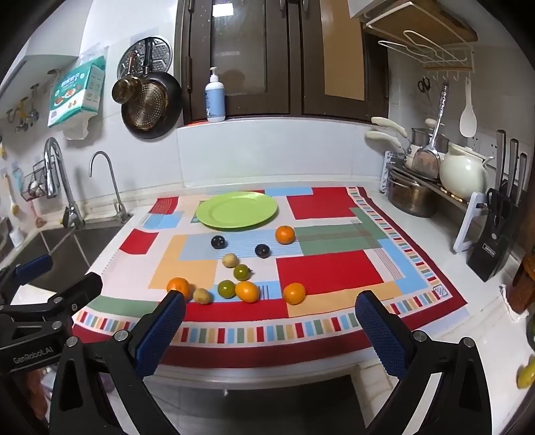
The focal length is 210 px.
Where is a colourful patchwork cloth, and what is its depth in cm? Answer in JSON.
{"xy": [330, 264], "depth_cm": 37.3}
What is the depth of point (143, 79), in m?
0.40
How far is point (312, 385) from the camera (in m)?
0.19
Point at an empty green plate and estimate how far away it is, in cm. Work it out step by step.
Pixel: (236, 209)
Endpoints: (195, 212), (277, 208)
Size in pixels = √((277 - 195)² + (212 - 208)²) = 82 px
Actual size ≈ 22.3 cm
Depth = focal length · actual size / size in pixels = 210 · 22.3 / 82 = 57.1 cm
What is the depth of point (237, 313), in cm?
28.3
